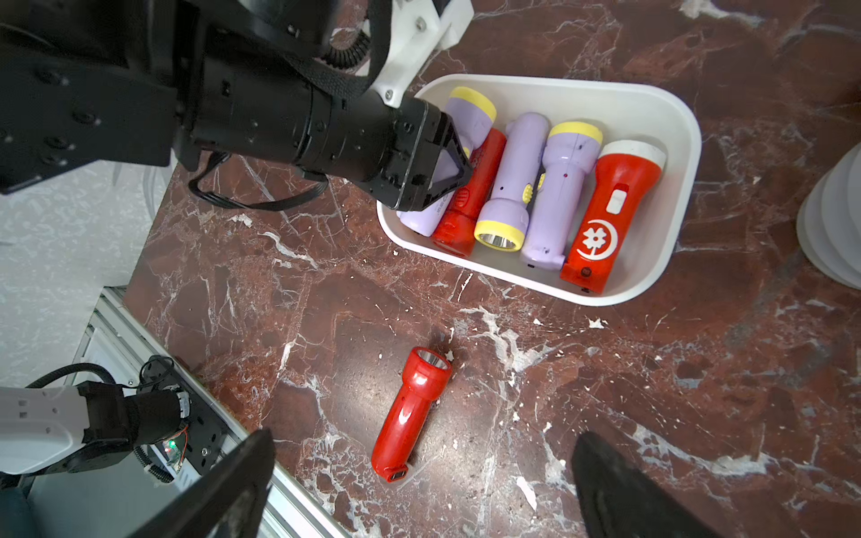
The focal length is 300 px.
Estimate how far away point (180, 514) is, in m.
0.062
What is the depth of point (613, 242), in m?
0.250
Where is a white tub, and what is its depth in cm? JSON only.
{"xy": [632, 110], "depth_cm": 24.6}
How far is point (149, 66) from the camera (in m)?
0.111
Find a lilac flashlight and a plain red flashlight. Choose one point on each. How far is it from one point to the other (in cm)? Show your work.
Lilac flashlight: pixel (575, 139), depth ≈ 26.0 cm
Plain red flashlight: pixel (426, 376), depth ≈ 28.5 cm
Gap in the image plane ≈ 23.6 cm
Depth gap = 28.5 - 26.0 = 2.5 cm
Distance = √(gap in the image plane² + depth gap²) = √(23.6² + 2.5²) = 23.7 cm
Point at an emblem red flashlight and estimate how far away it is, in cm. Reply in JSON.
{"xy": [629, 167], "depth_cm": 24.3}
